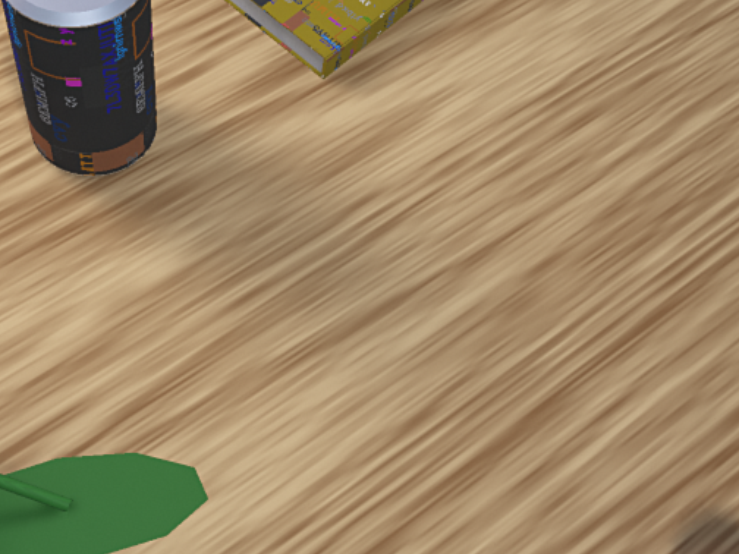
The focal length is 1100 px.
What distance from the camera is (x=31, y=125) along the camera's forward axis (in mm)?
544

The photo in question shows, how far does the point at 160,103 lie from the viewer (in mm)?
591

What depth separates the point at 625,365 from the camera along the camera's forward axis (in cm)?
55.3

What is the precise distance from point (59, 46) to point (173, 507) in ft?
0.84

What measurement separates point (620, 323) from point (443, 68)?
0.18 metres

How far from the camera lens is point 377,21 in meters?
0.62

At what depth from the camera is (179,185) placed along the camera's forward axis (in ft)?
1.86

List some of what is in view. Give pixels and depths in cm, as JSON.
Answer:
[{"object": "can", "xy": [82, 44], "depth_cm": 47.0}]

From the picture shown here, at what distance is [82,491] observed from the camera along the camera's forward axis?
307mm

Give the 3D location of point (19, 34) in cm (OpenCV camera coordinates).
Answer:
(-15.3, -10.7, 47.5)

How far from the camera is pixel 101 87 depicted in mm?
499

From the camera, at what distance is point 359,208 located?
57.5cm

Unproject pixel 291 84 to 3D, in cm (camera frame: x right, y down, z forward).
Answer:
(-4.3, -10.6, 60.8)

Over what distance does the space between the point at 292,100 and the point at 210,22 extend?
7.0 cm
